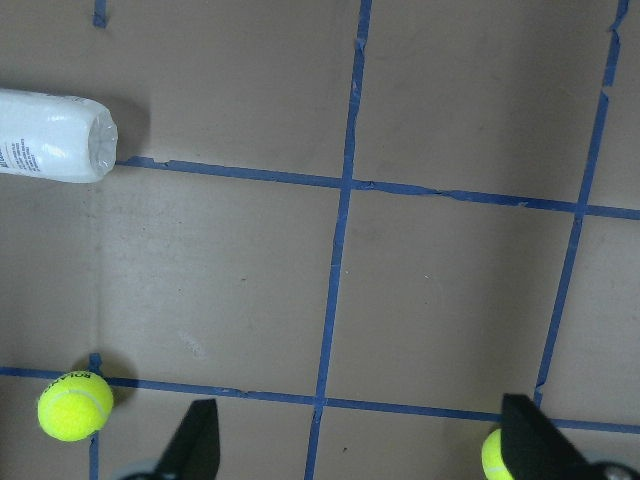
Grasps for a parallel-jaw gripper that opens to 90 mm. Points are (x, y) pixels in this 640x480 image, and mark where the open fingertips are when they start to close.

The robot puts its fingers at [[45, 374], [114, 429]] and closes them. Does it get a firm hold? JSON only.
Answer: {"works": true}

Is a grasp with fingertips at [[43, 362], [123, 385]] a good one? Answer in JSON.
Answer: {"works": false, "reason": "slips"}

